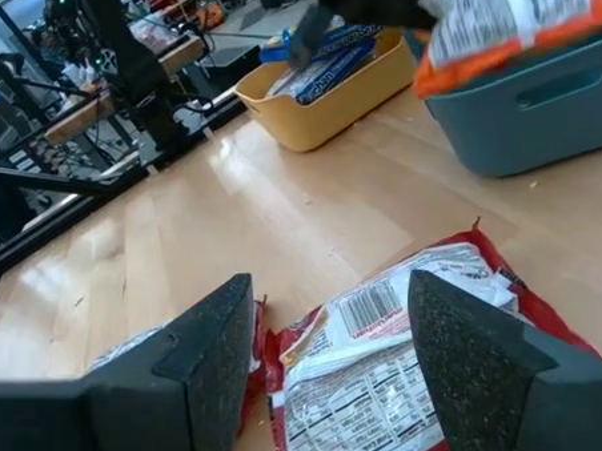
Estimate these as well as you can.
What depth would a depth sensor at the camera report for the spot at (313, 342)?
~229 mm

What depth would a depth sensor at the camera report for the spot at (60, 113)?
~2008 mm

What depth would a depth sensor at the camera report for the spot at (21, 303)?
~551 mm

What depth would a depth sensor at the camera report for the spot at (405, 331)?
~203 mm

What depth would a depth sensor at the camera report for the spot at (115, 303)?
~436 mm

